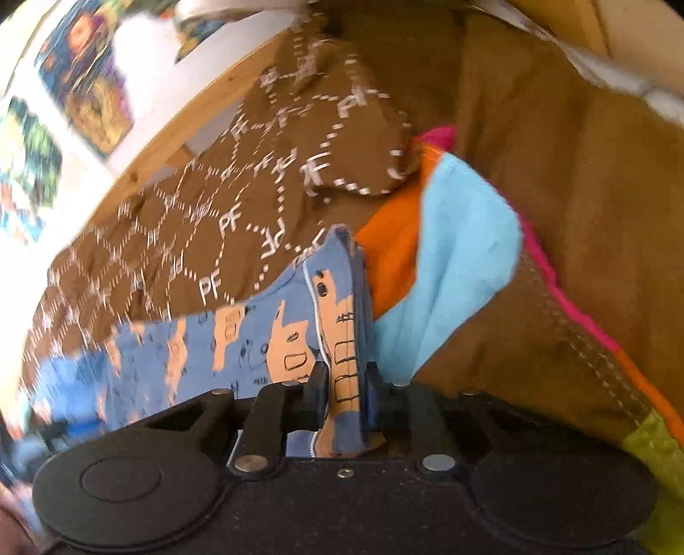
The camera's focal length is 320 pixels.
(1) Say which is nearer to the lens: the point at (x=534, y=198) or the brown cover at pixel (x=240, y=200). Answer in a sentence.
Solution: That would be the point at (x=534, y=198).
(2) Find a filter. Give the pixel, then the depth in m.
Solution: I'd need a view that shows the filter, and this one doesn't.
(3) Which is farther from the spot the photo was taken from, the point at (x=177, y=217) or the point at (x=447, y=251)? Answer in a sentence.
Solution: The point at (x=177, y=217) lies farther out.
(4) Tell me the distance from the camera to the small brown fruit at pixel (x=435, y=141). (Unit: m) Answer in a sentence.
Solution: The camera can't see the small brown fruit from here.
